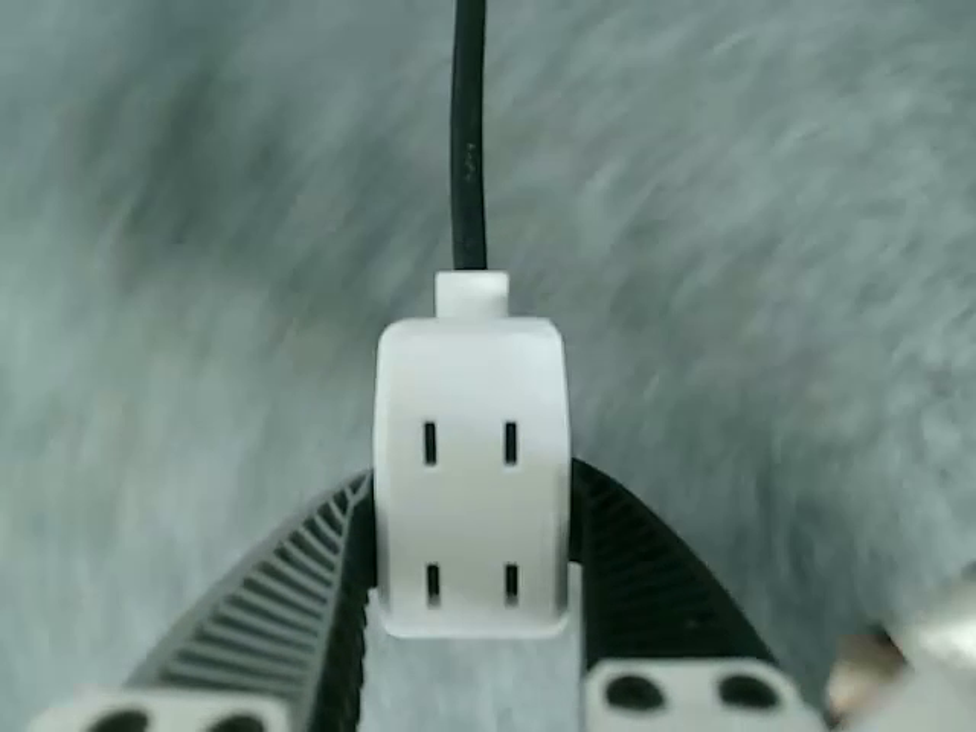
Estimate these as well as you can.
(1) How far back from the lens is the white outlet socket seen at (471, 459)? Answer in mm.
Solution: 107 mm
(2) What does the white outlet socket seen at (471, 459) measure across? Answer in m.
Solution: 0.031 m
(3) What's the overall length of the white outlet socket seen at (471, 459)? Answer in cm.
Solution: 5.9 cm
